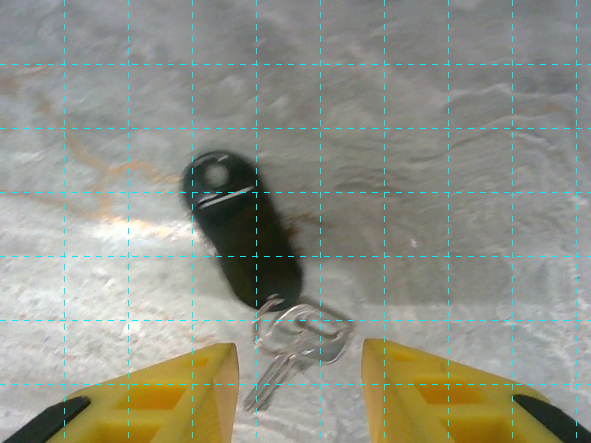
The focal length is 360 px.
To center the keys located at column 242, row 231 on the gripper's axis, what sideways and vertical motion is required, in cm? left 1.6, then up 2.8
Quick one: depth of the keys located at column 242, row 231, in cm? 9.8
